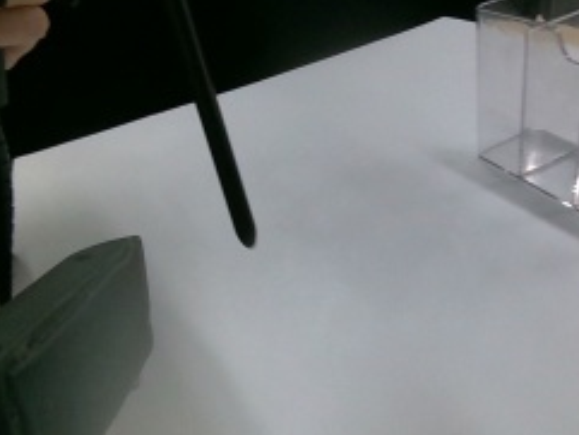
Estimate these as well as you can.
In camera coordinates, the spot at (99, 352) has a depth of 6.7 centimeters.
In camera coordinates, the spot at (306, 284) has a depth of 28.3 centimeters.
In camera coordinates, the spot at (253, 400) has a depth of 23.1 centimeters.
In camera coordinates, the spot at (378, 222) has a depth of 31.3 centimeters.
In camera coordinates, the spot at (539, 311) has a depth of 23.3 centimeters.
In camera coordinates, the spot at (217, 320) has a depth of 27.5 centimeters.
